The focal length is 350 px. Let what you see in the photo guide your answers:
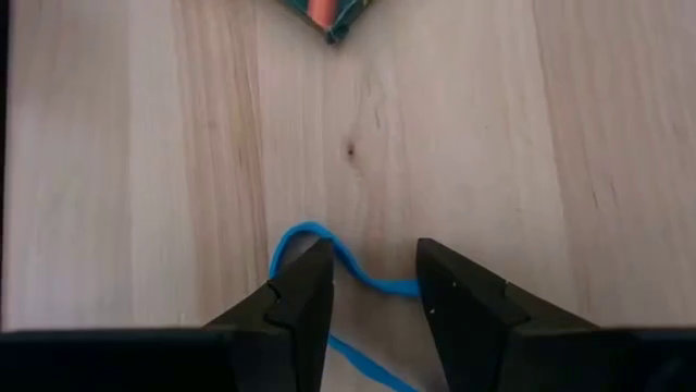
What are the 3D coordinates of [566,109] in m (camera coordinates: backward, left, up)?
(-0.110, -0.069, 0.027)

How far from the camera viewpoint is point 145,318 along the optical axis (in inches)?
4.44

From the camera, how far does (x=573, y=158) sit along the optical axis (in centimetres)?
10.9

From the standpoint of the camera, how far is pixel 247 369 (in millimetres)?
37

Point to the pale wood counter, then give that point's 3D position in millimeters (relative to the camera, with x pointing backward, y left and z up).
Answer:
(131, 162), at (-118, 73, 11)

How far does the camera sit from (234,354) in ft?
0.110

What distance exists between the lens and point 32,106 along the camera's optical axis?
123 mm

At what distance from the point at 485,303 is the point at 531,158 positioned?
2.44 inches

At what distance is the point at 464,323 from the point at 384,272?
0.037m

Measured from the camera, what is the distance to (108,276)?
115 millimetres

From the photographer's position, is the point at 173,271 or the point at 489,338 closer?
the point at 489,338

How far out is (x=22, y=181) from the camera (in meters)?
0.120

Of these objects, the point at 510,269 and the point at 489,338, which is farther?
the point at 510,269

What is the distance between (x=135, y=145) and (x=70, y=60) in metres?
0.041

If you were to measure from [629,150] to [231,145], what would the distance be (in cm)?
12.5

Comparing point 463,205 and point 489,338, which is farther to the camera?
point 463,205

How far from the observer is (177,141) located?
0.386ft

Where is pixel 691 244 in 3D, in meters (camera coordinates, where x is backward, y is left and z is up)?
(-0.104, -0.102, -0.015)
